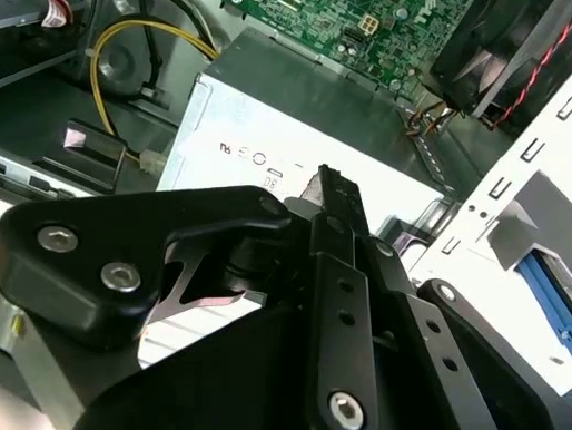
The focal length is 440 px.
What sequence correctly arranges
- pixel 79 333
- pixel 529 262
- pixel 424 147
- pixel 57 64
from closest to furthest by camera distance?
1. pixel 79 333
2. pixel 424 147
3. pixel 57 64
4. pixel 529 262

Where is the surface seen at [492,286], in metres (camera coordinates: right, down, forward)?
(0.214, 0.074, 0.446)

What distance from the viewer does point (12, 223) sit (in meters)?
0.074

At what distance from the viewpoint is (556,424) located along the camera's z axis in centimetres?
7.8

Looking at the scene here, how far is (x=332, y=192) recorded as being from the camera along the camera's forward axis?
0.141 metres

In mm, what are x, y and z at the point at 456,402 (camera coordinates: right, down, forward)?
(28, 30, 69)

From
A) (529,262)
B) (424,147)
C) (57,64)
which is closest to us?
(424,147)

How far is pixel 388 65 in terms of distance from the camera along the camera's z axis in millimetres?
325

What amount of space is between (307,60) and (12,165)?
0.690 ft

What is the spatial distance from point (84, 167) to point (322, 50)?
7.42 inches

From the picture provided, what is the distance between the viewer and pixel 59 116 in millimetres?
297

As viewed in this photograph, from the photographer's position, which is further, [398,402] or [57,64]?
[57,64]

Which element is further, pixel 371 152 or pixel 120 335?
pixel 371 152

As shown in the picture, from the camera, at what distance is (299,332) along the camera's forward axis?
8.2 centimetres

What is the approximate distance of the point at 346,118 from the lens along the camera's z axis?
0.251 m

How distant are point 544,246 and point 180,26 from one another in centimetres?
34.0

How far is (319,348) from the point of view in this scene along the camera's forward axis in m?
0.070

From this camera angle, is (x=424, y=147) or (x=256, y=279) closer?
(x=256, y=279)

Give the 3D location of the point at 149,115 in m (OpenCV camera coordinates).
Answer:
(-0.111, -0.081, 0.365)

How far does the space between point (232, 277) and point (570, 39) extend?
16.9cm

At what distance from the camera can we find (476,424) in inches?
2.62

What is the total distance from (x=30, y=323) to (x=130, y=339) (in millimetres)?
16

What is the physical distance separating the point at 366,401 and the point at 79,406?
1.62 inches
